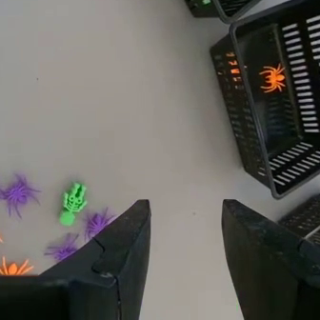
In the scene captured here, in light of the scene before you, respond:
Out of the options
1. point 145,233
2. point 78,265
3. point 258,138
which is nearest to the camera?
point 78,265

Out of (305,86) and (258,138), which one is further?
(305,86)

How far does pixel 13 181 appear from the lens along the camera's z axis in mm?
231

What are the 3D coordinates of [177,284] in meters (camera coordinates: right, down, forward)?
(0.017, 0.126, 0.314)

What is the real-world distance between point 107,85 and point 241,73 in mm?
108

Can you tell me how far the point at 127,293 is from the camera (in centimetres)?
6.9

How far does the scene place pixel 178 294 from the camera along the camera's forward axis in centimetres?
31.6

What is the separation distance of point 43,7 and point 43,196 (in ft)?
0.47

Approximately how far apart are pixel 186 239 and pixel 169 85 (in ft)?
0.49

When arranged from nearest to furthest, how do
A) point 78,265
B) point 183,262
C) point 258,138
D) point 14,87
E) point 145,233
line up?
1. point 78,265
2. point 145,233
3. point 14,87
4. point 258,138
5. point 183,262

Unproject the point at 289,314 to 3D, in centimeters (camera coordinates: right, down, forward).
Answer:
(2.5, 3.0, 6.1)

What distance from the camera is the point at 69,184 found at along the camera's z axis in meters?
0.25

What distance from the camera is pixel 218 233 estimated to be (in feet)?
1.07

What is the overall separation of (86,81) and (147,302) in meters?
0.21

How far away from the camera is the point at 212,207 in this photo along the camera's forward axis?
0.32 meters

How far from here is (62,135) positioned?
0.24 m

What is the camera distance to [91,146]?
9.96 inches

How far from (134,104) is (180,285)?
189mm

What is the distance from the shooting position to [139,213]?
91 millimetres

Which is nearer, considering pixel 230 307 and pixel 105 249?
pixel 105 249

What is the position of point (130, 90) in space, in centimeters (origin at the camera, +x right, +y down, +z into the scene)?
(-2.5, -5.9, 26.0)

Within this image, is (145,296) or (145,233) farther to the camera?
(145,296)

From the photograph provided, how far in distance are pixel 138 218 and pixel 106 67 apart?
0.19 m
